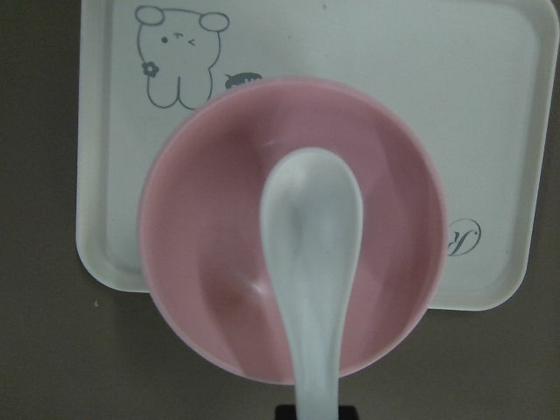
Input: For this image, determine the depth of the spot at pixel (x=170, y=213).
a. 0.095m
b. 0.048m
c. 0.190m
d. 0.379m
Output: c. 0.190m
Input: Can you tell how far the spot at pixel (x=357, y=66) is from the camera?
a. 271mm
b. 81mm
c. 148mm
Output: a. 271mm
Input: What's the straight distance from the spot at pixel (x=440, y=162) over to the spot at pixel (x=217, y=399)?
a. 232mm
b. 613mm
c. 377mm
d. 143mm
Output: a. 232mm
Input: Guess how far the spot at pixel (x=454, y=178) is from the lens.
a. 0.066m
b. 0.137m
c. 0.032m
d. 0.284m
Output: d. 0.284m
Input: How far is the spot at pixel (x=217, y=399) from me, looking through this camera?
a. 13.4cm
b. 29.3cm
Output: b. 29.3cm
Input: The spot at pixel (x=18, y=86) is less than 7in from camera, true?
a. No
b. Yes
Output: a. No
